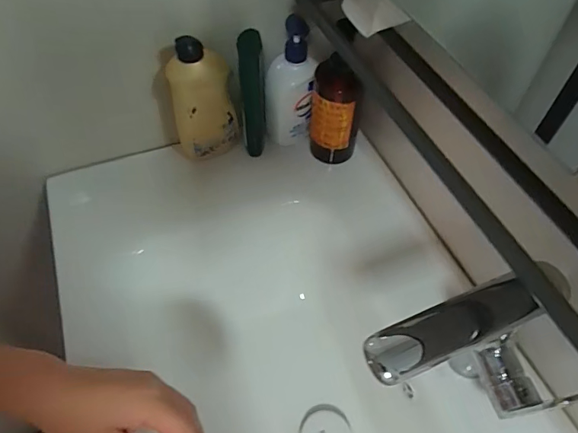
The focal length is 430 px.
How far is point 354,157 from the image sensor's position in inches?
26.16

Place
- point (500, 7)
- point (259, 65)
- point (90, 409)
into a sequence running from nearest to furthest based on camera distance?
point (90, 409) → point (259, 65) → point (500, 7)

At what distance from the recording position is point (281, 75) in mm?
609

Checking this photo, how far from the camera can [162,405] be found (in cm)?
35.5

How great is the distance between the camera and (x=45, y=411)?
32.9 cm

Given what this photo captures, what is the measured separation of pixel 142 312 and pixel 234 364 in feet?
0.523

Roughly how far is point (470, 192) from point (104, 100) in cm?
50.7

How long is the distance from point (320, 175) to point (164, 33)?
0.294 meters

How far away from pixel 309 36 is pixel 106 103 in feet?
0.983

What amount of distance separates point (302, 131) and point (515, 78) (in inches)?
27.40

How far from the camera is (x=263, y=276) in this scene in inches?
25.18

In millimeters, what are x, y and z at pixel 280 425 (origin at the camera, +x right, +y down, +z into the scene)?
(-12, 314, 663)

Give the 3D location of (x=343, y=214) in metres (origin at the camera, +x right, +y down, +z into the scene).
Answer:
(0.080, -0.004, 0.636)

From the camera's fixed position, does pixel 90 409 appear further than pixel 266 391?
No

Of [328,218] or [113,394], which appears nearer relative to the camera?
[113,394]

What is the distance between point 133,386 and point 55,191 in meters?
0.407

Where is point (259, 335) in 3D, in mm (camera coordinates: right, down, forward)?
(-45, 181, 665)

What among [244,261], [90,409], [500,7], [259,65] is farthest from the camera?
[500,7]

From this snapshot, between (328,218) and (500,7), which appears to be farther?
(500,7)

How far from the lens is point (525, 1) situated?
858 millimetres

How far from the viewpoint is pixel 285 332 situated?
2.170ft

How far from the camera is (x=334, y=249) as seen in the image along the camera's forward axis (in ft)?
2.051

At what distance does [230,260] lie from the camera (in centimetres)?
64.9
